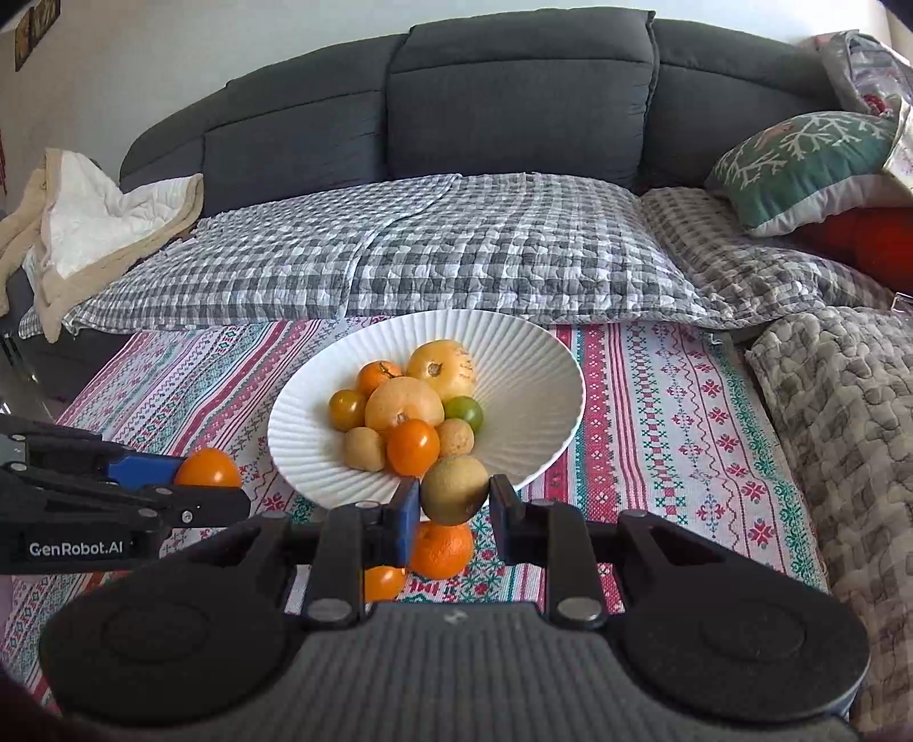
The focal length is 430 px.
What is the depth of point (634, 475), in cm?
24.0
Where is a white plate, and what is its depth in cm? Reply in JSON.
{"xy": [530, 392], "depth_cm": 28.8}
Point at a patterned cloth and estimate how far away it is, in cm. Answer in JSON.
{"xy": [540, 248], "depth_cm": 41.7}
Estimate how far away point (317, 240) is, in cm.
49.7
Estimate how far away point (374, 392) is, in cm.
27.7
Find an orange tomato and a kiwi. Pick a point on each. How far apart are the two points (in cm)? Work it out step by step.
Orange tomato: pixel (413, 444), depth ≈ 23.7 cm
Kiwi: pixel (455, 485), depth ≈ 13.5 cm
Gap in the image plane ≈ 2.3 cm
Depth gap = 23.7 − 13.5 = 10.2 cm
Total distance = √(gap in the image plane² + depth gap²) = √(2.3² + 10.2²) = 10.5 cm
